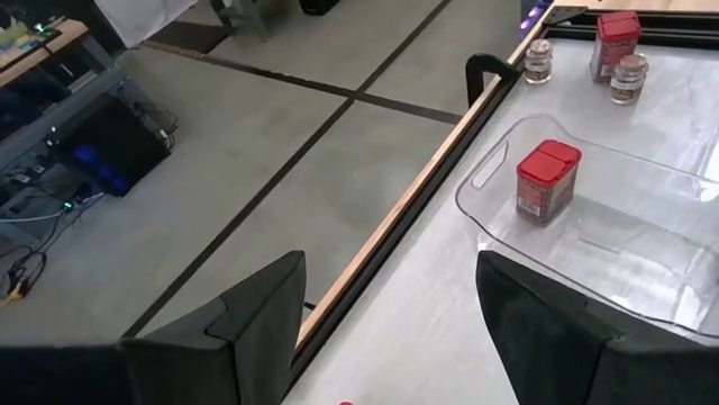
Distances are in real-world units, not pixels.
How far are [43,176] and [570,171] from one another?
130.65 inches

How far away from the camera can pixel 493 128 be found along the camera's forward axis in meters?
0.60

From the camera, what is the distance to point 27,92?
228.6cm

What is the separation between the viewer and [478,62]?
2.186 ft

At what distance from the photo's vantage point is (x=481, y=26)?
7.952 ft

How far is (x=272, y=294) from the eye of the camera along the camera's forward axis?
7.5cm

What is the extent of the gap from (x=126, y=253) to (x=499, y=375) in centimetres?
232.2

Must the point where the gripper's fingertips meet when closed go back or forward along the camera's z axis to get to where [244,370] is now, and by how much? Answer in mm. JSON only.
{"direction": "back", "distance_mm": 47}

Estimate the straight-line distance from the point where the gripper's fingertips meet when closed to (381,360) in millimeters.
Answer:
359

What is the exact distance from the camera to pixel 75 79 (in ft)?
7.99

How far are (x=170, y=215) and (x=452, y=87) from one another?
6.122 feet

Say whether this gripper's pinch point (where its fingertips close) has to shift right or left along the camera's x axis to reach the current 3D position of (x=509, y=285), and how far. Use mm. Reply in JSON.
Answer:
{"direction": "right", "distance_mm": 25}

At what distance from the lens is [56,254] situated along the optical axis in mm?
2353

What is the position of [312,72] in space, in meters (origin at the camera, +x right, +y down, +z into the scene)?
(-0.374, -1.016, 2.774)

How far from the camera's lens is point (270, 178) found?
213.4 centimetres

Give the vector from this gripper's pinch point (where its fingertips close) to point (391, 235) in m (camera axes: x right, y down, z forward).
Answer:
(0.032, 0.023, 0.410)

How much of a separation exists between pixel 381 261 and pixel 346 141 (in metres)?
1.69

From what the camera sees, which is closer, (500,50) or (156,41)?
(500,50)

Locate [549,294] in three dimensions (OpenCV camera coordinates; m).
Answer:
(0.039, 0.019, 0.076)

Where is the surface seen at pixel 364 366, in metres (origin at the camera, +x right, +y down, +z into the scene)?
(0.003, 0.190, 0.430)

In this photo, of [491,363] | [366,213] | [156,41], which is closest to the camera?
[491,363]

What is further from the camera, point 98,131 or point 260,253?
point 98,131

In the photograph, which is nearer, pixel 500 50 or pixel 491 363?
pixel 491 363

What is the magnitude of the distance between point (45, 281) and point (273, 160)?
1.59m

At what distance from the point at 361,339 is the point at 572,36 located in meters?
0.65

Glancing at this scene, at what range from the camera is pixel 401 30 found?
2.73m

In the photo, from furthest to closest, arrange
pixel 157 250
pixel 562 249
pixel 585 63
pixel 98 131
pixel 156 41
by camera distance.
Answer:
pixel 156 41 → pixel 98 131 → pixel 157 250 → pixel 585 63 → pixel 562 249
